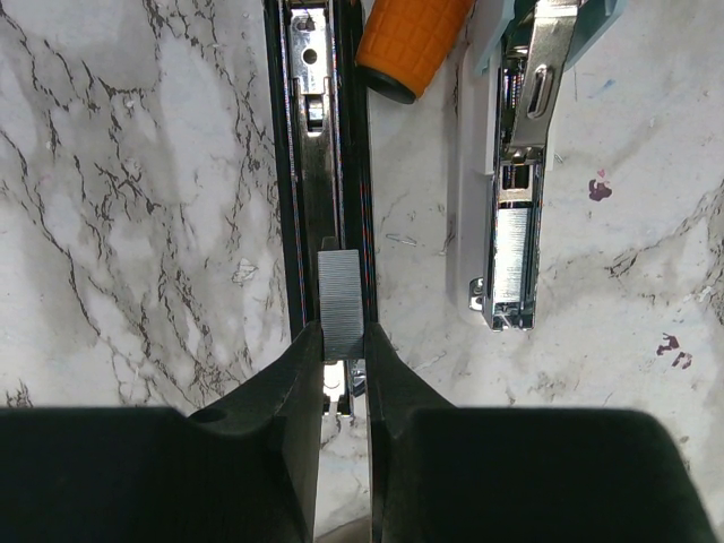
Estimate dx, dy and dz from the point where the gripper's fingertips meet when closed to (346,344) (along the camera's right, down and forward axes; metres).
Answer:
(0.001, 0.001, -0.015)

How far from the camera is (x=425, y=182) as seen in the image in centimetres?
16.7

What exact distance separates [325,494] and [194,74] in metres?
0.194

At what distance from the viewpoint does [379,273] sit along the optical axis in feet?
0.587

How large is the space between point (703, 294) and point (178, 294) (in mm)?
218

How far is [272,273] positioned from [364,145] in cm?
6.5

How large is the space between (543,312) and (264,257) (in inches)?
4.63

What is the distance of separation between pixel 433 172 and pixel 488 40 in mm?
56

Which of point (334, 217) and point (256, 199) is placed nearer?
point (334, 217)

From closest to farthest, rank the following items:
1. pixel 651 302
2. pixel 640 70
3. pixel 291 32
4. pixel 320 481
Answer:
pixel 291 32 < pixel 640 70 < pixel 651 302 < pixel 320 481

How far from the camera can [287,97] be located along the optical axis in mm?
133

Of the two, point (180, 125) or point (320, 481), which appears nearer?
point (180, 125)

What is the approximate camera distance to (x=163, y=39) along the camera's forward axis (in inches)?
5.89

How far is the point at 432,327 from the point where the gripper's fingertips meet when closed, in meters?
0.052

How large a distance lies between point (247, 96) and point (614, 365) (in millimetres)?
188

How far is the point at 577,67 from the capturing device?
15.3 centimetres

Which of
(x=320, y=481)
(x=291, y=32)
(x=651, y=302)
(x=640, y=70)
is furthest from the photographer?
(x=320, y=481)

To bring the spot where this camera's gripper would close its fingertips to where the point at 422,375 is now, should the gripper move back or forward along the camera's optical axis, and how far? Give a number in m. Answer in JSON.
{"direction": "forward", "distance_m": 0.046}

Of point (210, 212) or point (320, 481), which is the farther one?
point (320, 481)

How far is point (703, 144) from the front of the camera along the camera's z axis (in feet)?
0.533

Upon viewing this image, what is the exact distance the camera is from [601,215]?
17.1cm

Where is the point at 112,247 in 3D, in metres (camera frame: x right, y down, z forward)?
(-0.100, -0.012, 0.174)

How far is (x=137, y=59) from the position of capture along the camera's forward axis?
0.152m

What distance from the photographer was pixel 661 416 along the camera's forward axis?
20.4 cm

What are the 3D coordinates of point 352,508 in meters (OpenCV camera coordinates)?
(-0.007, 0.116, 0.221)

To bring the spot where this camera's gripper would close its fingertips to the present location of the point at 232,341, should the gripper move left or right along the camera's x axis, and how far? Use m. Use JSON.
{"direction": "left", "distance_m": 0.050}

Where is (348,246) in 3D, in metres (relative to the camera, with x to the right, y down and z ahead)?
(-0.006, -0.010, 0.151)
